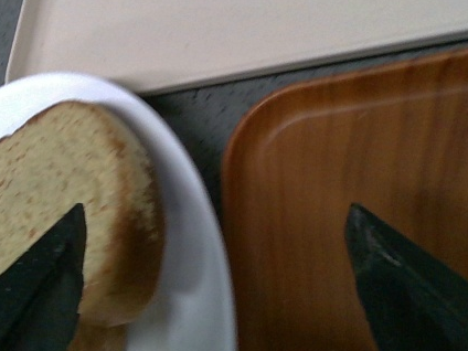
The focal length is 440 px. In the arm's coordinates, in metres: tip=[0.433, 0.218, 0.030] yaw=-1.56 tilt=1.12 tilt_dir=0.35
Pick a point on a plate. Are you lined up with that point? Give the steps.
Plate: pixel (182, 336)
Going straight down, the gripper lands at: (302, 258)
Error right in the picture ≈ -0.036 m
Error up in the picture ≈ -0.025 m
Picture right, in the arm's axes = (cos(yaw), sin(yaw)) = (cos(-1.56), sin(-1.56)) = (0.011, -1.000)
Picture up, in the arm's axes = (-sin(yaw), cos(yaw)) = (1.000, 0.011)
Move = error right * picture right + error up * picture up = -0.036 * (0.011, -1.000) + (-0.025) * (1.000, 0.011) = (-0.025, 0.036) m
Target = tip + move = (0.433, 0.218) + (-0.025, 0.036) = (0.408, 0.254) m
Length of the move = sqrt((-0.025)^2 + 0.036^2) = 0.044 m
Lined up (within 0.02 m)? 0.044 >= 0.02, so no
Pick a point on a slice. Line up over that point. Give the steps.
Slice: pixel (74, 153)
Going straight down, the gripper lands at: (302, 258)
Error right in the picture ≈ -0.060 m
Error up in the picture ≈ 0.033 m
Picture right, in the arm's axes = (cos(yaw), sin(yaw)) = (cos(-1.56), sin(-1.56)) = (0.011, -1.000)
Picture up, in the arm's axes = (-sin(yaw), cos(yaw)) = (1.000, 0.011)
Move = error right * picture right + error up * picture up = -0.060 * (0.011, -1.000) + 0.033 * (1.000, 0.011) = (0.032, 0.060) m
Target = tip + move = (0.433, 0.218) + (0.032, 0.060) = (0.465, 0.278) m
Length of the move = sqrt(0.032^2 + 0.060^2) = 0.068 m
Already lined up (within 0.02 m)? 0.068 >= 0.02, so no
